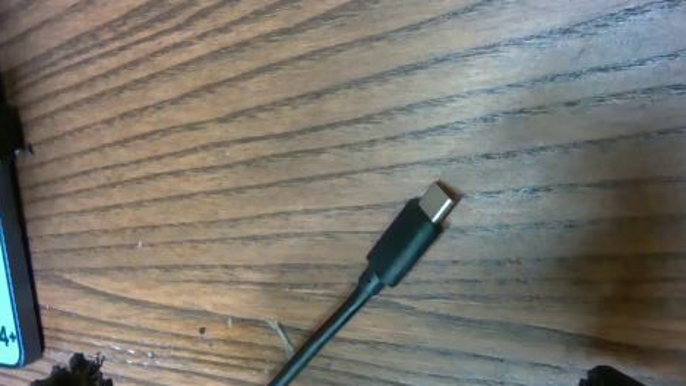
<question>Check whether the distance from the camera to point x=223, y=0 exceeds 6.5cm.</question>
<answer>yes</answer>
<question>I need to know which of point x=187, y=304 and point x=347, y=38 is farther from the camera.</question>
<answer>point x=187, y=304</answer>
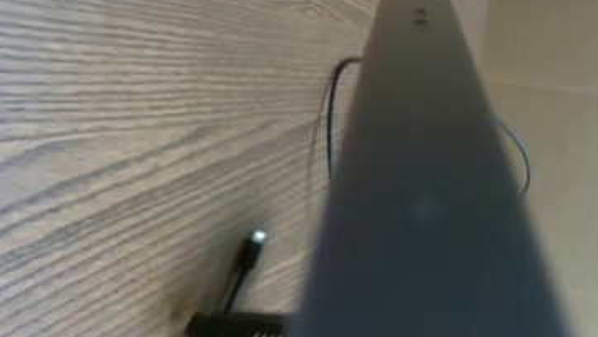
<question>Check whether the distance from the camera to point x=562, y=47 exceeds 170cm.</question>
<answer>no</answer>
<question>I need to know which of point x=276, y=135 and point x=77, y=288 is farther from the camera.</question>
<answer>point x=276, y=135</answer>
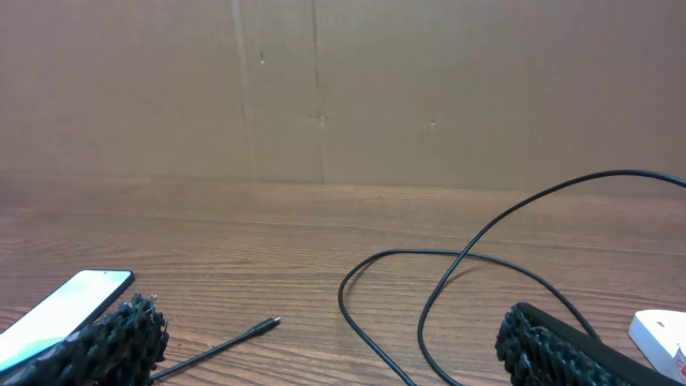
<question>Check whether the distance from the camera to point x=485, y=204 exceeds 20cm.</question>
<answer>yes</answer>
<question>I need to know which of point x=581, y=16 and point x=301, y=360 is farther from the camera.</question>
<answer>point x=581, y=16</answer>
